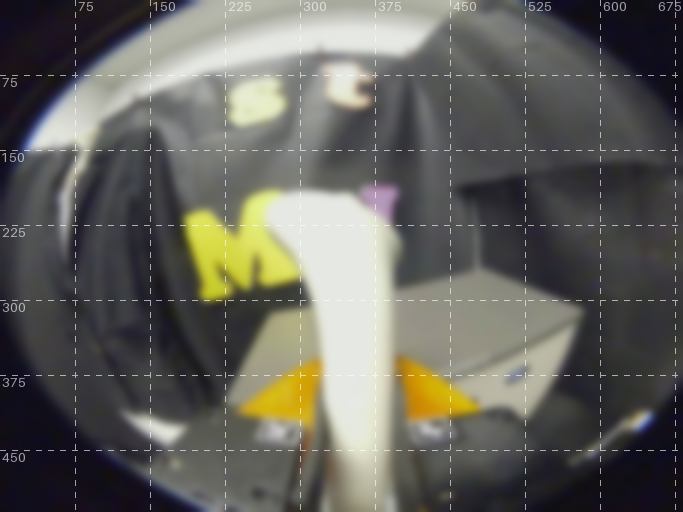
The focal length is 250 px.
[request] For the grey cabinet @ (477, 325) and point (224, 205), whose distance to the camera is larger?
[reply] Point (224, 205)
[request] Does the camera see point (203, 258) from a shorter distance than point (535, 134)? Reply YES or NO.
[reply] NO
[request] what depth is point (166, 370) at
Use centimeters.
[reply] 48.7 cm
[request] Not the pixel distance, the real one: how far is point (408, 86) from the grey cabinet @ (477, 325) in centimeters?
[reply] 99.6 cm
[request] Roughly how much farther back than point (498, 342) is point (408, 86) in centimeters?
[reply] 47.2 cm
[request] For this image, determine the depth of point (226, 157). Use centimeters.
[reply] 65.1 cm
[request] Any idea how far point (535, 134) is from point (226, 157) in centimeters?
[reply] 84.2 cm
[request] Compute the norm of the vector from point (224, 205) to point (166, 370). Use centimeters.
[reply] 58.2 cm
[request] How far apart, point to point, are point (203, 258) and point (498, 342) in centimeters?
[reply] 75.9 cm
